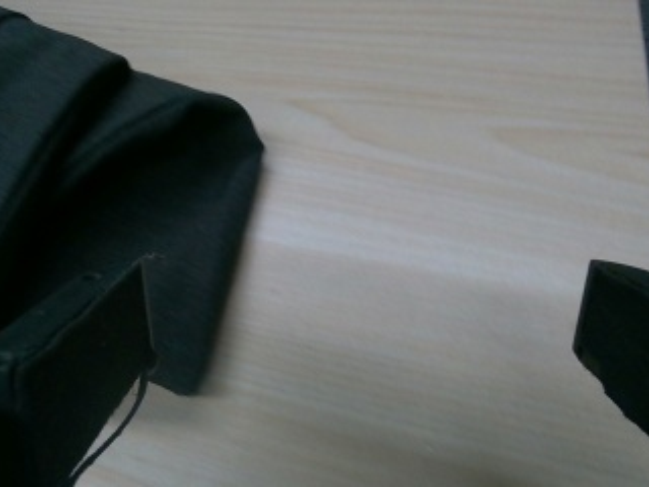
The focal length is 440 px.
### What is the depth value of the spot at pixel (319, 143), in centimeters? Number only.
18.3

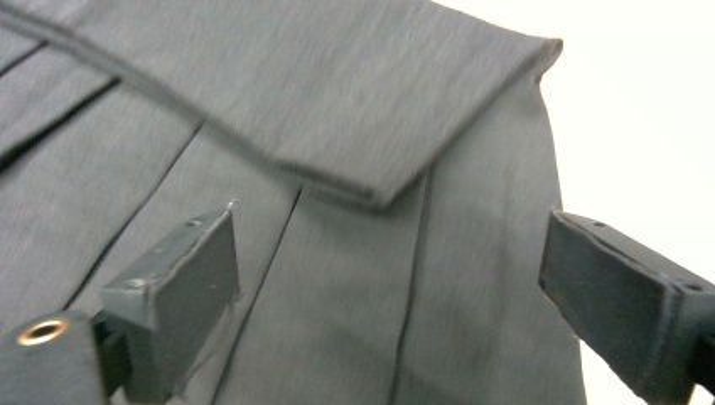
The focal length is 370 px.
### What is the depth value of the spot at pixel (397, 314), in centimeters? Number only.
13.9

